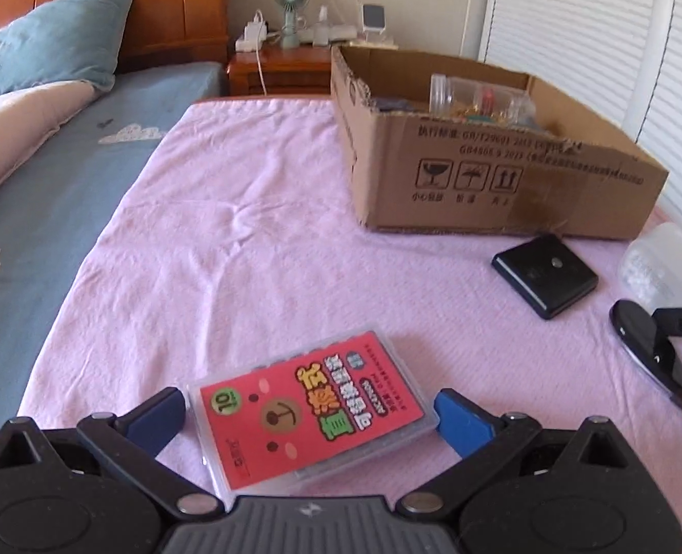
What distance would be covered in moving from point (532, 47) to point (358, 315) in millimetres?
1090

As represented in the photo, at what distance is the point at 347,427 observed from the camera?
0.131 meters

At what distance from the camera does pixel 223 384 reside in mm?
139

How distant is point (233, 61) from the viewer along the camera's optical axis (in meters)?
0.810

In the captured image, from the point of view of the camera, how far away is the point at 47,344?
0.507 ft

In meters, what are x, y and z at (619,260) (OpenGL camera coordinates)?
(0.221, 0.016, -0.243)

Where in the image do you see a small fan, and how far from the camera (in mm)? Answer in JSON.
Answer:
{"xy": [289, 13], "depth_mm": 891}

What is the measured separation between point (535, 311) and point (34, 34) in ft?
3.758

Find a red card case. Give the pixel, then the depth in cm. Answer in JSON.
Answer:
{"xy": [315, 408], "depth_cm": 13.5}

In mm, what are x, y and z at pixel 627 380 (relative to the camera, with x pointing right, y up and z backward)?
(164, -54, -165)

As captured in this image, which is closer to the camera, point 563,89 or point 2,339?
point 2,339

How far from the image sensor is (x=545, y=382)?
0.538ft

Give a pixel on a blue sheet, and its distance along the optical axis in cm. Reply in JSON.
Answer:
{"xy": [7, 244], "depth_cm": 32.4}

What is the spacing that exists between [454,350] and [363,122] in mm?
128

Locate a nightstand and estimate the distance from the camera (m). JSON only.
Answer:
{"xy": [284, 64], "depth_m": 0.804}

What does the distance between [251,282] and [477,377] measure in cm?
12.4

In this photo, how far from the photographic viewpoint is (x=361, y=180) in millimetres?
217

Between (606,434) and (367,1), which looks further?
(367,1)

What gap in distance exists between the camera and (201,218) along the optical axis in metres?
0.235

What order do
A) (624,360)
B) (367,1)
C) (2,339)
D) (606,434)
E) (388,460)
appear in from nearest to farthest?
(606,434), (388,460), (624,360), (2,339), (367,1)

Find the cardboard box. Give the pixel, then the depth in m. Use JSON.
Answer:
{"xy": [494, 182], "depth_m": 0.213}

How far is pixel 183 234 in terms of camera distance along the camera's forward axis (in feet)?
0.731
